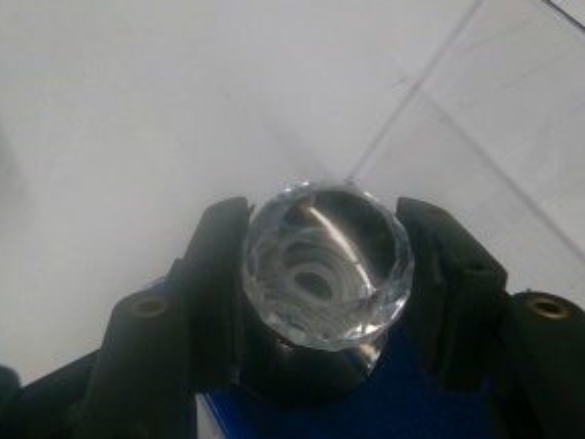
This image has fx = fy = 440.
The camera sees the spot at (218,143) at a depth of 7.6 inches.
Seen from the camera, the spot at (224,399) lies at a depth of 5.1 inches.
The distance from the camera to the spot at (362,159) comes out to 7.8 inches.
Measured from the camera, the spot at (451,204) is 7.5 inches away.
